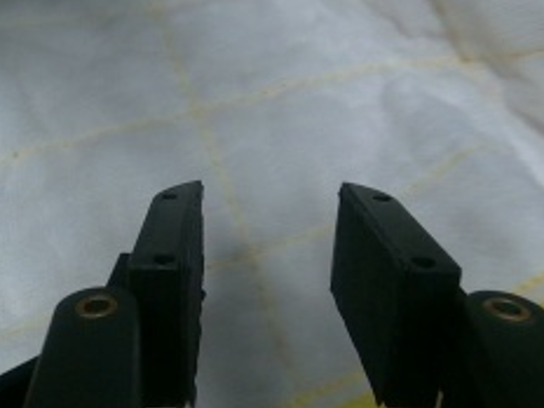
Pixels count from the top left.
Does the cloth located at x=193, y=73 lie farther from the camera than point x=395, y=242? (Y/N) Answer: Y
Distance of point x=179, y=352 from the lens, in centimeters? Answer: Approximately 7.2 cm
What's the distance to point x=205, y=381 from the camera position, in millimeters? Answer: Approximately 112 mm
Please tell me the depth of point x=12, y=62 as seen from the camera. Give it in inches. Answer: Approximately 5.8 in
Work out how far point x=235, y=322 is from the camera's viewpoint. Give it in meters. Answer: Approximately 0.120 m
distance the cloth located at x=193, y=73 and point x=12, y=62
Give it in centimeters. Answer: Approximately 5.5 cm
